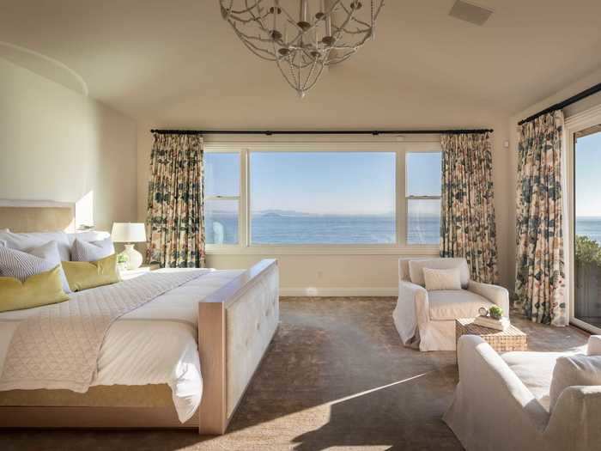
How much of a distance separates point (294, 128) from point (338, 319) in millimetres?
2840

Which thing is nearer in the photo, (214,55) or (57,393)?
(57,393)

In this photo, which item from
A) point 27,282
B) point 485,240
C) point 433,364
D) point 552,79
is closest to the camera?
point 27,282

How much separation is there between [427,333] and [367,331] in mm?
704

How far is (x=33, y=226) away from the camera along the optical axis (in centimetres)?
327

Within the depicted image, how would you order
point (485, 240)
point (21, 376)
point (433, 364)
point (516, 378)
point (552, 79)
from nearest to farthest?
point (516, 378)
point (21, 376)
point (433, 364)
point (552, 79)
point (485, 240)

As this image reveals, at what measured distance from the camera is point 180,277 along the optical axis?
9.86ft

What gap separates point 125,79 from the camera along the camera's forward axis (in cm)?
405

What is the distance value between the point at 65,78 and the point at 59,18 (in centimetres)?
96

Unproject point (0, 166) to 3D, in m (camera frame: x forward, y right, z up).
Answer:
(2.98, -2.56, 0.51)

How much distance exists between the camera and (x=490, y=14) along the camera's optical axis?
3033mm

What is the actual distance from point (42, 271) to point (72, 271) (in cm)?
36

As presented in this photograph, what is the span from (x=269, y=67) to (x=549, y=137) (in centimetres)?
351

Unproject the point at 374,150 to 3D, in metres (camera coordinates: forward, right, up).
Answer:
(5.21, 1.11, 1.11)

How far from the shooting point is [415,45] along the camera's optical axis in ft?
12.9

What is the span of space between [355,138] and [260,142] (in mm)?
1412

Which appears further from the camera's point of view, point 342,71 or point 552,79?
point 342,71

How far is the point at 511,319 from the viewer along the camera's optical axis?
13.3 ft

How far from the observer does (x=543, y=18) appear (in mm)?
2922

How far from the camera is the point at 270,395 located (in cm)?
236

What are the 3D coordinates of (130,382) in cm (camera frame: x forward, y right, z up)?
(175, -85, -79)

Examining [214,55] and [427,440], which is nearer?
[427,440]

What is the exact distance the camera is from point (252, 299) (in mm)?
2404
